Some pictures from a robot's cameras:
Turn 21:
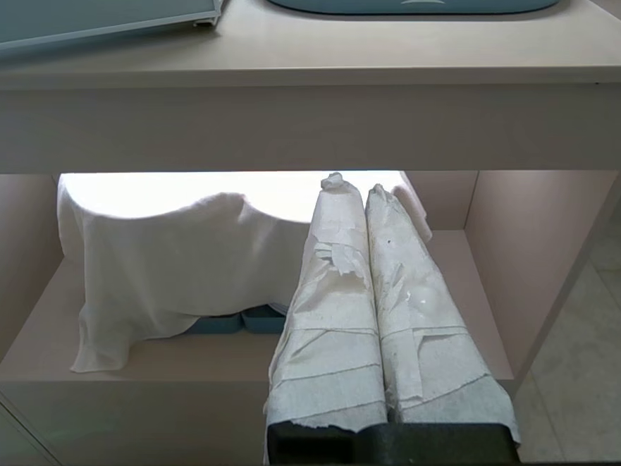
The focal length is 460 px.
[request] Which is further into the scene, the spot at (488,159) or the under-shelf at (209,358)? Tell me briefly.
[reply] The under-shelf at (209,358) is the farther one.
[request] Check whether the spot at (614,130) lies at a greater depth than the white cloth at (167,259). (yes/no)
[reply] no
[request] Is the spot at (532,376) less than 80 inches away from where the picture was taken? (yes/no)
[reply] yes
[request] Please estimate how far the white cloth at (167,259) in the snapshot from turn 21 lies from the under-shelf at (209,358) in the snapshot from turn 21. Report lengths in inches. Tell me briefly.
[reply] Roughly 7.2 inches.
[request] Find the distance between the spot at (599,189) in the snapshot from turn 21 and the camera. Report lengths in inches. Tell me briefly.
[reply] Roughly 18.3 inches from the viewpoint.
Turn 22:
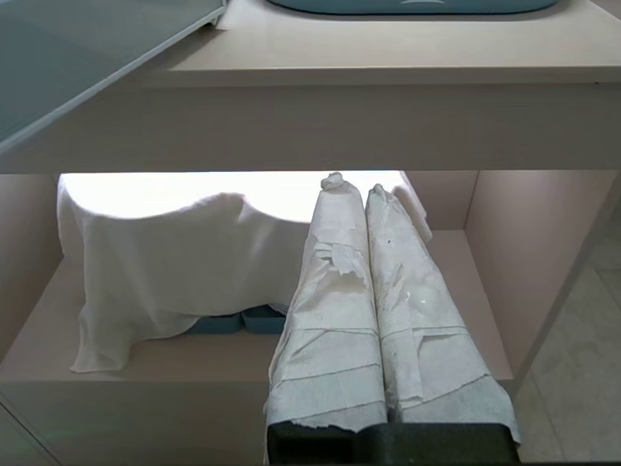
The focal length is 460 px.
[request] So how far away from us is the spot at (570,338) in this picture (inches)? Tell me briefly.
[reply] Approximately 46.4 inches.
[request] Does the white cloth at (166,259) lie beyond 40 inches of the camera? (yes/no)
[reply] no
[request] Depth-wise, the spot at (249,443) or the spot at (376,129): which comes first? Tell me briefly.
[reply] The spot at (376,129) is the nearer one.
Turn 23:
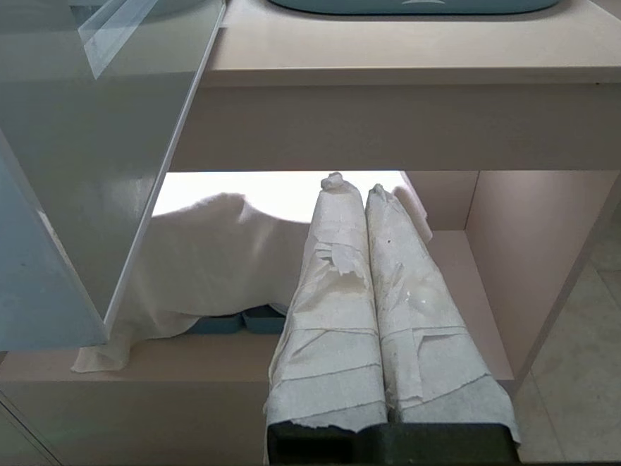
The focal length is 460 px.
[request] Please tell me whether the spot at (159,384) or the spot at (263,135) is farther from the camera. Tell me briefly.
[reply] Looks like the spot at (159,384).
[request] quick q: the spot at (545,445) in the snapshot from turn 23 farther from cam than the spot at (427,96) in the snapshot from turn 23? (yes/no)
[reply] yes
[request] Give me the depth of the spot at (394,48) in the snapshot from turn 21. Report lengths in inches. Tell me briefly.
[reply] Close to 15.3 inches.
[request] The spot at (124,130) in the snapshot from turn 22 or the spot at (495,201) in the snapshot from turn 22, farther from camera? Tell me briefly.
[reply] The spot at (495,201) in the snapshot from turn 22 sits farther back.
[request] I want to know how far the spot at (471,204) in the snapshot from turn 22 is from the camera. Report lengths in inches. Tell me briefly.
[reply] Estimated at 35.0 inches.
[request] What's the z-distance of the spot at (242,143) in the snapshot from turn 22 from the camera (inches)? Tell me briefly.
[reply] 16.3 inches from the camera.
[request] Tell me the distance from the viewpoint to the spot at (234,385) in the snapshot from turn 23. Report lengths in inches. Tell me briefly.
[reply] Depth: 27.9 inches.
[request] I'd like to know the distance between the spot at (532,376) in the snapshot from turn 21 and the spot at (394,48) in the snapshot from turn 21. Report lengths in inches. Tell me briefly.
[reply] approx 39.2 inches
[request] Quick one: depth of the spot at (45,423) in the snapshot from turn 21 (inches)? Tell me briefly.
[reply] Roughly 31.7 inches from the viewpoint.
